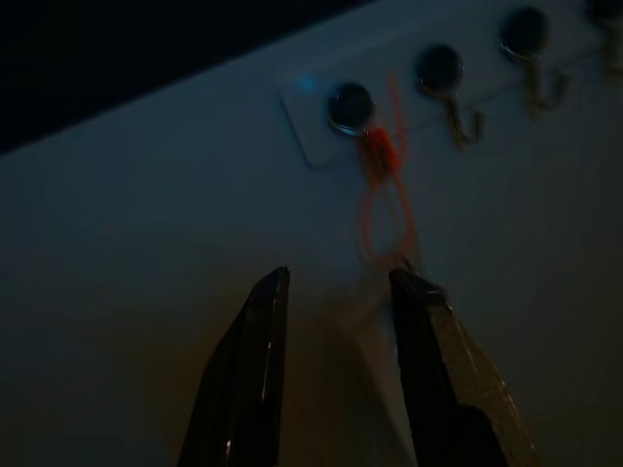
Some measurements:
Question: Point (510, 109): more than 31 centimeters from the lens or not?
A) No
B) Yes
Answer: A)

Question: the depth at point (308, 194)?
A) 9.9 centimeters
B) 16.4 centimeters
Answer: B)

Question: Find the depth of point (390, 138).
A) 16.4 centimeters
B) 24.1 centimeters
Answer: A)

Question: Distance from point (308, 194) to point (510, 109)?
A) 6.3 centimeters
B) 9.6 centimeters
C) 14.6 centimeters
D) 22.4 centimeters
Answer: B)

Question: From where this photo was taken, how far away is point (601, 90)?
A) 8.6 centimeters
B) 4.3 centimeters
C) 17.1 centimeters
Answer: C)

